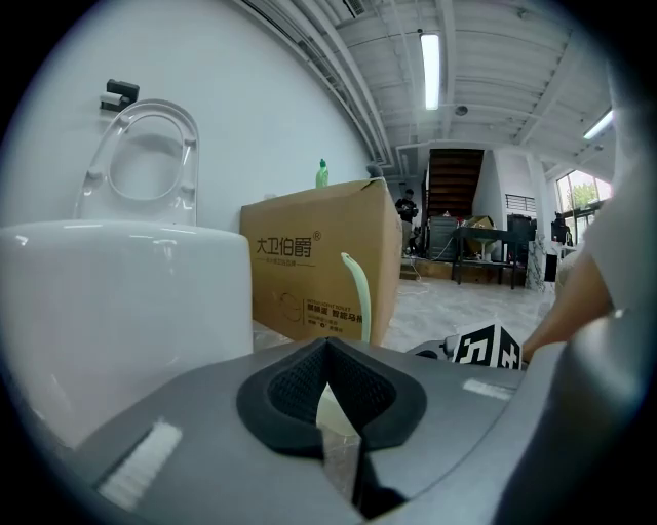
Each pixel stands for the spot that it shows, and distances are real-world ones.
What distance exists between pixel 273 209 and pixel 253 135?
650mm

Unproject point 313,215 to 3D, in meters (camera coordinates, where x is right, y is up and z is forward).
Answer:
(-0.054, 0.172, 0.551)

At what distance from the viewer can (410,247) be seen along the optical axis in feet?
10.873

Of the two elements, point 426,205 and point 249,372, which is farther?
point 426,205

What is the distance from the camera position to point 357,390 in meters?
0.073

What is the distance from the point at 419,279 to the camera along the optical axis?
2.246 metres

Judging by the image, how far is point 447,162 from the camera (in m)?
2.664

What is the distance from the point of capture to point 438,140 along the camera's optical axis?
215.1cm

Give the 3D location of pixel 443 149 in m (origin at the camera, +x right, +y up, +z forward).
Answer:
(2.512, 2.481, 2.457)

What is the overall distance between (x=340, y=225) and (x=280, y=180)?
0.839 metres

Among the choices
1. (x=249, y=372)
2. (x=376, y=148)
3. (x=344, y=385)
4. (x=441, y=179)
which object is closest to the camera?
(x=249, y=372)

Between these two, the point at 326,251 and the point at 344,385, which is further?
the point at 326,251

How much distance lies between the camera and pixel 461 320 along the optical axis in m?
0.796

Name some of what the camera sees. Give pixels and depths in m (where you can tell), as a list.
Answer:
- dark staircase (455, 186): 2.994 m
- green bottle (322, 174): 0.687 m
- lit strip light (429, 57)
- plain white wall (258, 103)

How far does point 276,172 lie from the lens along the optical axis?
1011mm

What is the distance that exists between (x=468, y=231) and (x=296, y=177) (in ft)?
8.329

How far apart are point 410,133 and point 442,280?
2916 millimetres

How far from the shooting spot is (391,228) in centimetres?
50.6
